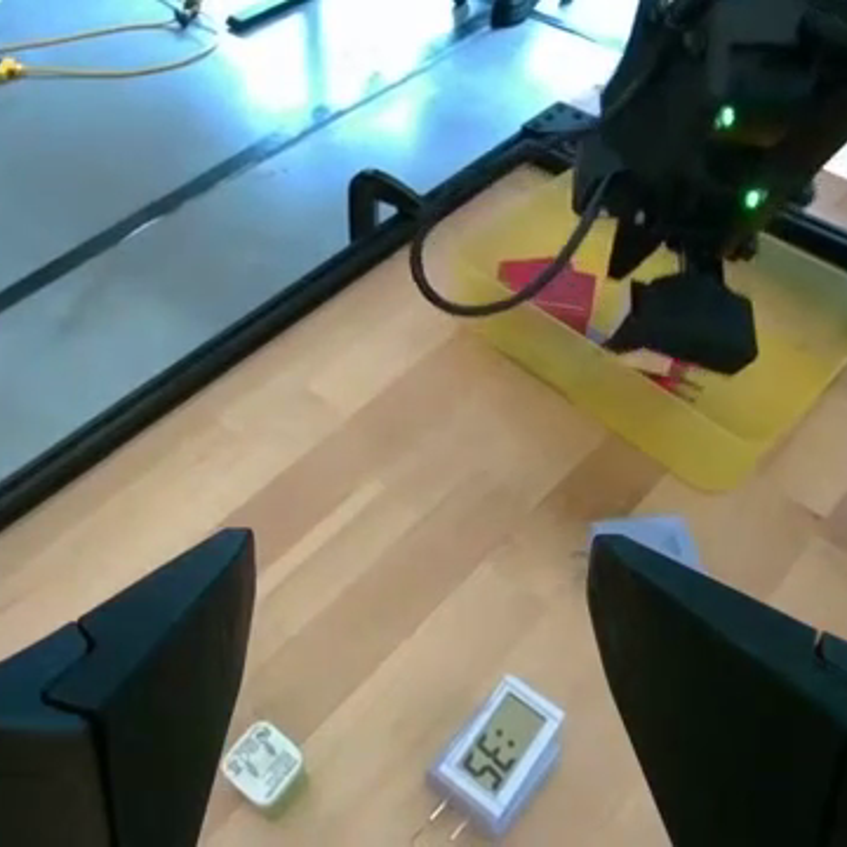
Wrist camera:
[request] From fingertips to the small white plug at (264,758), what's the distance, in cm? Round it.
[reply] 30 centimeters, roughly.
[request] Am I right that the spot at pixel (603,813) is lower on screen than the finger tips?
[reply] Yes.
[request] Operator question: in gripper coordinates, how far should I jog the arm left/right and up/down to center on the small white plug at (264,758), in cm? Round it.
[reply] Move 5 centimeters left and 22 centimeters down.
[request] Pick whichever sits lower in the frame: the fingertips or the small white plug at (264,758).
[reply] The small white plug at (264,758) is lower in the frame.
